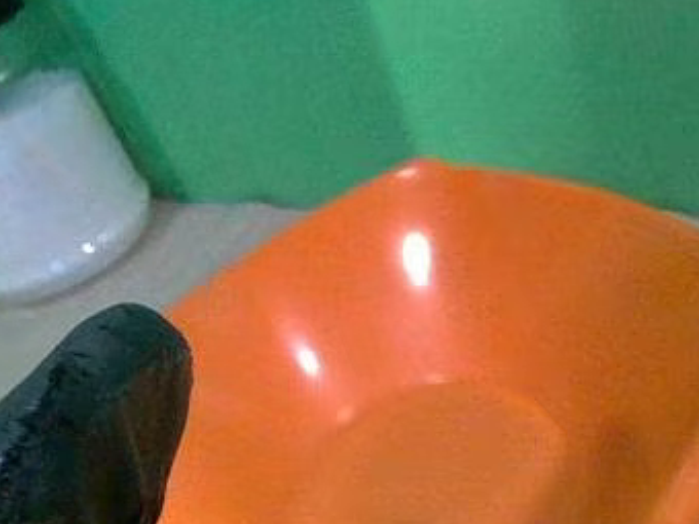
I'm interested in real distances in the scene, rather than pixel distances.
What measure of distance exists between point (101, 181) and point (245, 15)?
132mm

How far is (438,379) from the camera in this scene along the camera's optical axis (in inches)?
9.77

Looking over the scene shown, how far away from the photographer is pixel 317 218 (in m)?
0.26

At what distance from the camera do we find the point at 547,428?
222 millimetres

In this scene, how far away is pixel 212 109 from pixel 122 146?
8.5 centimetres

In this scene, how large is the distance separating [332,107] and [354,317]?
0.10m

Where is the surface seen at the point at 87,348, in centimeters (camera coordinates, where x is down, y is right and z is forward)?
(0.9, -2.6, 8.4)

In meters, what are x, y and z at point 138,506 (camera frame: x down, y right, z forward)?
(0.024, -0.021, 0.084)

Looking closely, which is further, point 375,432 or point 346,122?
point 346,122

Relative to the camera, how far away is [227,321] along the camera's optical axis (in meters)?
0.26

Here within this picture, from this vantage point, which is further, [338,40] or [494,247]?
[338,40]

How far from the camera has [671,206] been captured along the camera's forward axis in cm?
25.9

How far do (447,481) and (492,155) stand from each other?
121mm

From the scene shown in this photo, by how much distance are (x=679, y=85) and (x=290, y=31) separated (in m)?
0.15

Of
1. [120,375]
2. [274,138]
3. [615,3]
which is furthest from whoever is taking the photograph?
[274,138]

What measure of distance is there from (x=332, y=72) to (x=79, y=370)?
249 mm

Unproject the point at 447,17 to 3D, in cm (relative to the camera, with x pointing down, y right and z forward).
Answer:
(-7.9, 3.2, 26.7)

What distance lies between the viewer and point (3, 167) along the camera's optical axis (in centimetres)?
38.1

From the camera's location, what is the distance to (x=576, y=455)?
0.21 meters

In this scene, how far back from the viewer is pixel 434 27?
0.27 meters

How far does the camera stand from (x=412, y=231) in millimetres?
252

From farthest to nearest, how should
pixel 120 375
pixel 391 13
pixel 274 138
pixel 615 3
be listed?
pixel 274 138
pixel 391 13
pixel 615 3
pixel 120 375
